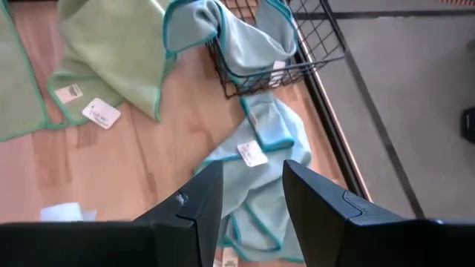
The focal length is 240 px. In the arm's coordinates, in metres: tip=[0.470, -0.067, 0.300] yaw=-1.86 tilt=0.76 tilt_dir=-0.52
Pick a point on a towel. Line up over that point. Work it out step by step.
Towel: at (257, 45)
Where the gripper would land: (204, 211)
Offset right in the picture ≈ 0.079 m
Offset up in the picture ≈ 0.289 m
Picture right, in the arm's axes = (cos(yaw), sin(yaw)) = (cos(-1.86), sin(-1.86)) = (-0.285, -0.958)
Picture up, in the arm's axes = (-sin(yaw), cos(yaw)) = (0.958, -0.285)
Move = offset right × picture right + offset up × picture up = 0.079 × (-0.285, -0.958) + 0.289 × (0.958, -0.285) = (0.254, -0.158) m
Goal = tip + move = (0.470, -0.067) + (0.254, -0.158) = (0.724, -0.225) m
Distance to move = √(0.254² + (-0.158)²) = 0.299 m
Lined up to begin with (within 0.02 m)? 0.299 ≥ 0.02, so no
